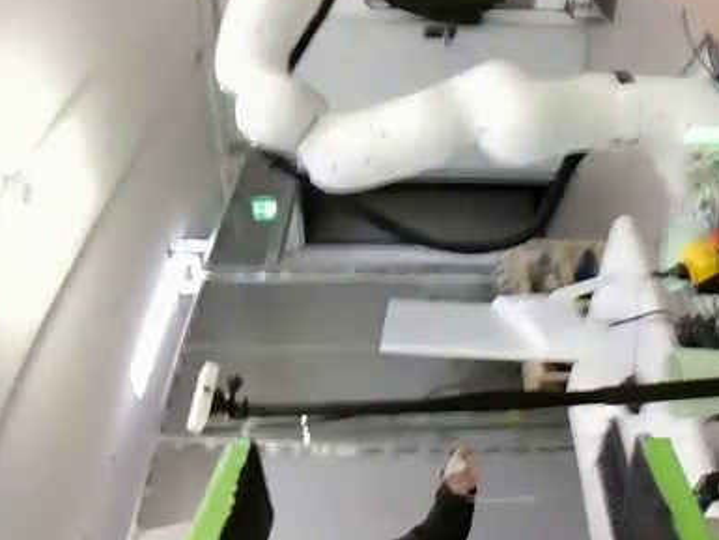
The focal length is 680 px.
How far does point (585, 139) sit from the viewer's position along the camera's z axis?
88.1cm

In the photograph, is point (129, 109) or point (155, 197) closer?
point (129, 109)

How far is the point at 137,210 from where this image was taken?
3.081 metres

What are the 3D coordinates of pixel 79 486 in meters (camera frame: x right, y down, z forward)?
(-1.139, 0.855, 2.477)

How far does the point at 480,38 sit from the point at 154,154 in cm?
220.0

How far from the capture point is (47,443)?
227.6 cm

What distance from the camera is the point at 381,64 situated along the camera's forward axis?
4341mm

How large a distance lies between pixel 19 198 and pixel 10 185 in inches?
2.83

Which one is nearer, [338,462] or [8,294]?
[8,294]

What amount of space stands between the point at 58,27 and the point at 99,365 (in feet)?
4.486

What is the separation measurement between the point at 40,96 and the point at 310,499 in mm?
2085

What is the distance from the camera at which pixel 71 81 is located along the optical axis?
2436mm

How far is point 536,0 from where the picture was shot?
12.981 feet

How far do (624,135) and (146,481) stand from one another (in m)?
2.783

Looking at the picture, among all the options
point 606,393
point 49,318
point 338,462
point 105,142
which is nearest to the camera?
point 606,393

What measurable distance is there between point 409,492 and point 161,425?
127.0cm

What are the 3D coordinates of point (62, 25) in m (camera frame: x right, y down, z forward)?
(-1.150, -0.918, 2.310)

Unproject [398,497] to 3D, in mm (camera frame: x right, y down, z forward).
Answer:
(169, 1070, 3064)

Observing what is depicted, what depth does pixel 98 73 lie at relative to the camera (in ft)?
8.661

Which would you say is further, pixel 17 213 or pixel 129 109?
pixel 129 109

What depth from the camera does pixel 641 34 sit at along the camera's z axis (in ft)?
10.106

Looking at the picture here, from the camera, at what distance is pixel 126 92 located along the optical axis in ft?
9.646

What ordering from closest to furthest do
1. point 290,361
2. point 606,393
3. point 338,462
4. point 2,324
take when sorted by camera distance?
point 606,393 < point 2,324 < point 338,462 < point 290,361
